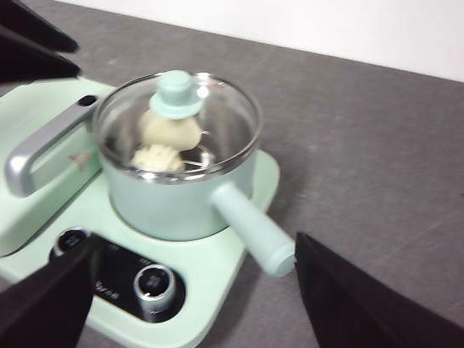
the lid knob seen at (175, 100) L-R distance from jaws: 1.9 cm left.
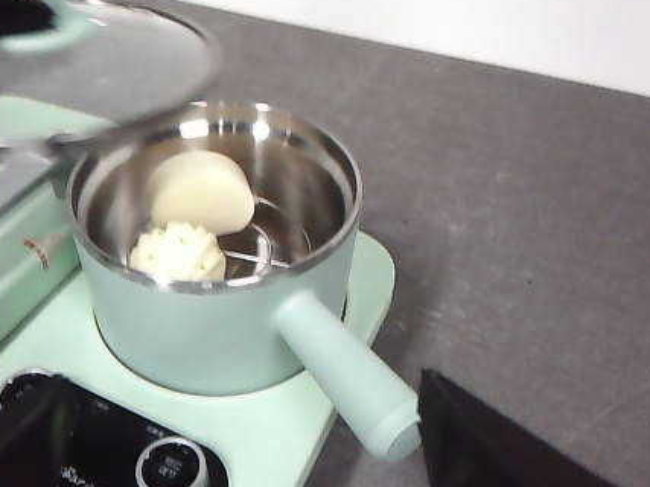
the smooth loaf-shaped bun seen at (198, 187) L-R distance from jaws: 2.6 cm left.
